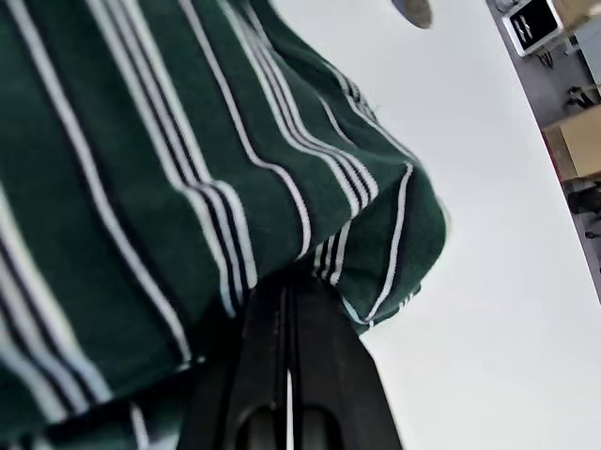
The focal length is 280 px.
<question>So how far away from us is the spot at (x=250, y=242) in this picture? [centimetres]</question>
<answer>7.4</answer>
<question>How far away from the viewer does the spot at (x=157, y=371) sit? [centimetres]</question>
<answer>6.9</answer>
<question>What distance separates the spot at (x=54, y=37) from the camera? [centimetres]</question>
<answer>6.8</answer>
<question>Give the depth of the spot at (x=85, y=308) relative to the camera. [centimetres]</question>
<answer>6.4</answer>
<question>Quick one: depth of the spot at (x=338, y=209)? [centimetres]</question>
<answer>8.3</answer>
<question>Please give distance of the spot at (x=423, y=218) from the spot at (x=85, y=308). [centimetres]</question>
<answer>9.9</answer>
